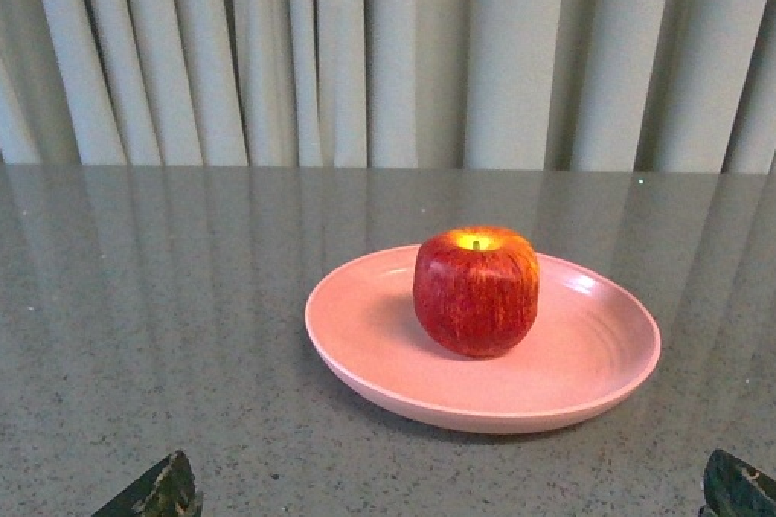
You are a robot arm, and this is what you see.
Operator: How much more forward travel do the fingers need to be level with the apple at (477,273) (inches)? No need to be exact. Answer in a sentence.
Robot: Counting only the direction the gripper points, the apple at (477,273) is ahead of the jaw tips by 8 inches.
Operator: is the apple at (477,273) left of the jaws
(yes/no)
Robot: No.
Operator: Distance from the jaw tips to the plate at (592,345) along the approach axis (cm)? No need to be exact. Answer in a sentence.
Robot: The axial distance from the jaws to the plate at (592,345) is 22 centimetres.
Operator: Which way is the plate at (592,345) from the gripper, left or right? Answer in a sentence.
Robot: Relative to my fingers, the plate at (592,345) is on my right.
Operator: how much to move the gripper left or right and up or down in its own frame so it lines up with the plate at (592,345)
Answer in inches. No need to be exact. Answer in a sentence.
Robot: To line the gripper up with the plate at (592,345) in its own frame, it should move 4 inches to the right and 4 inches down.
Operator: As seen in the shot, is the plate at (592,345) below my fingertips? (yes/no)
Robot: No.
